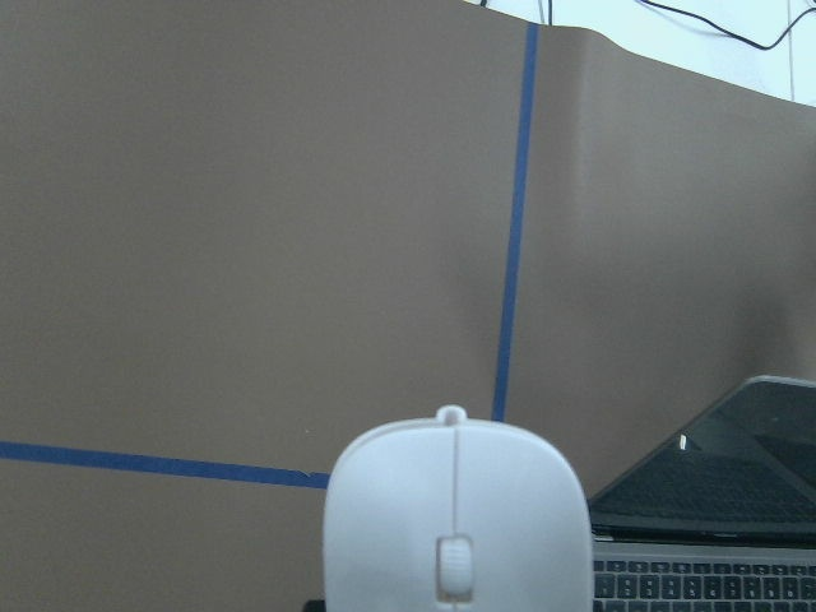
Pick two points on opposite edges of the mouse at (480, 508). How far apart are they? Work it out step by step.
Actual size ~ 5.8 cm
Opposite edges: (324, 508), (587, 508)
Size in pixels = 587 - 324 = 263 px
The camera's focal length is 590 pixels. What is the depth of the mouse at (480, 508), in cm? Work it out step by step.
Distance from the camera = focal length * actual size / size in pixels = 590 * 5.8 / 263 = 13.0 cm
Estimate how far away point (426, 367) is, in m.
0.433
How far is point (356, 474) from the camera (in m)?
0.131
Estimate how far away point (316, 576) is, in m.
0.387
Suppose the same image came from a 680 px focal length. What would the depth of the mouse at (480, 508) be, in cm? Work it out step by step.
Distance from the camera = focal length * actual size / size in pixels = 680 * 5.8 / 263 = 15.0 cm
